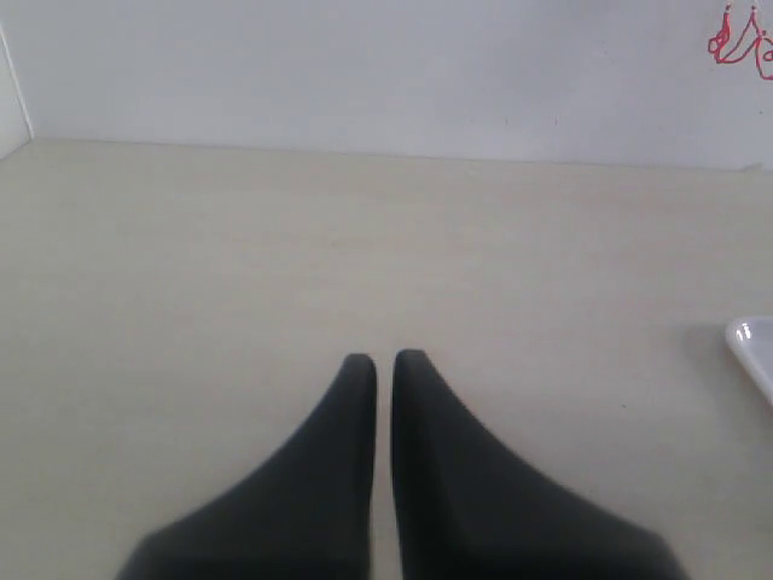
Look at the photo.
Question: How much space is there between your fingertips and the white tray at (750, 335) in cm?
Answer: 39 centimeters

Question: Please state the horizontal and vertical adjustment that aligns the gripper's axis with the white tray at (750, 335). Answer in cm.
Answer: 25 centimeters to the right, 12 centimeters down

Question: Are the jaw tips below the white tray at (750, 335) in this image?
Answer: yes

